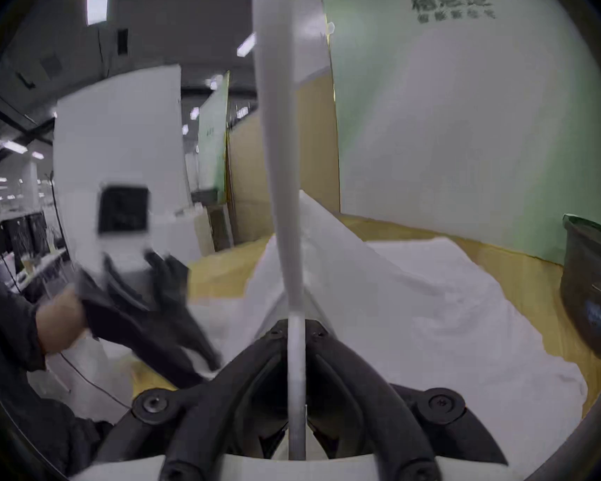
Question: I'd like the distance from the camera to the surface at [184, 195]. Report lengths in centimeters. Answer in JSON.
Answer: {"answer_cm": 136.4}

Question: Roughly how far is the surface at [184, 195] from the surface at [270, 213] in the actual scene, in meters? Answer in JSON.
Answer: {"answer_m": 0.718}

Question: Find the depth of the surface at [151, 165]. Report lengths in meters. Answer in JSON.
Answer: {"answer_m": 1.145}

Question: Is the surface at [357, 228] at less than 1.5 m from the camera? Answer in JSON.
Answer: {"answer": true}

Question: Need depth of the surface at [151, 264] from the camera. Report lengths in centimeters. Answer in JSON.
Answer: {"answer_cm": 11.9}

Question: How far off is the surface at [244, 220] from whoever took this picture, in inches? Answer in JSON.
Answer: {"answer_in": 71.4}

